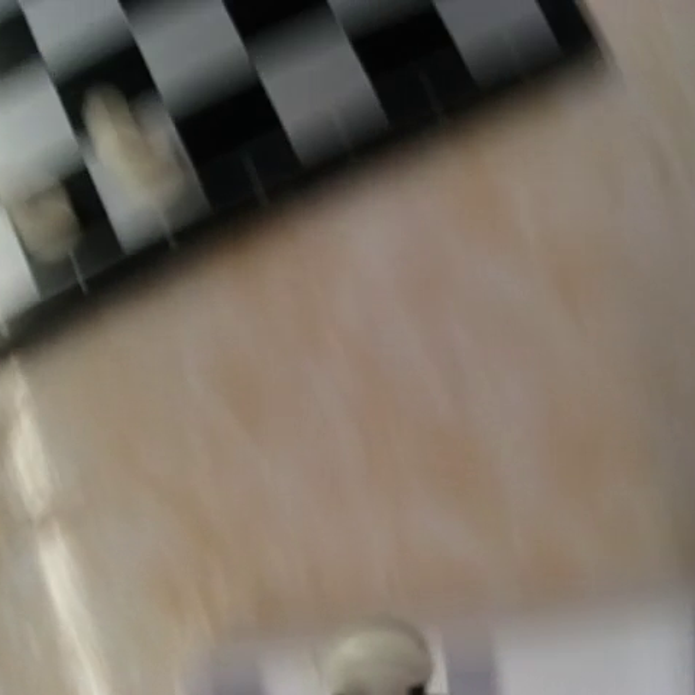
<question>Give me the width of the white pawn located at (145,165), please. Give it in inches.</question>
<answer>0.7 inches</answer>
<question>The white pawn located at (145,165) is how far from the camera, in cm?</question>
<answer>22.9 centimetres</answer>
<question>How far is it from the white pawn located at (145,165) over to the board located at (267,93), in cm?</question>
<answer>4.6 centimetres</answer>
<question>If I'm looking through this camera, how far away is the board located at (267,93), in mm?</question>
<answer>230 millimetres</answer>
